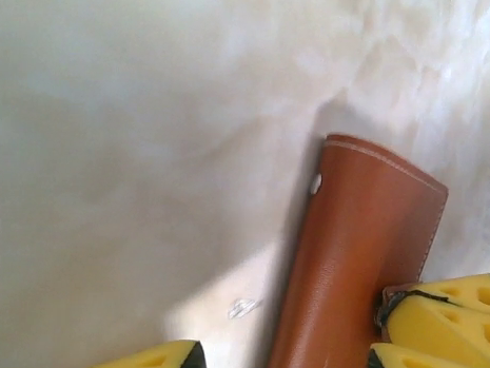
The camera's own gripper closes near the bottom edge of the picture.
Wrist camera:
Lining the jaws up with the small reddish-brown leather-look card holder located at (376, 207) requires a translation of 29 millimetres right and 15 millimetres up.
The small reddish-brown leather-look card holder located at (376, 207) lies ahead of the gripper tips, along the gripper axis, by 49 millimetres.
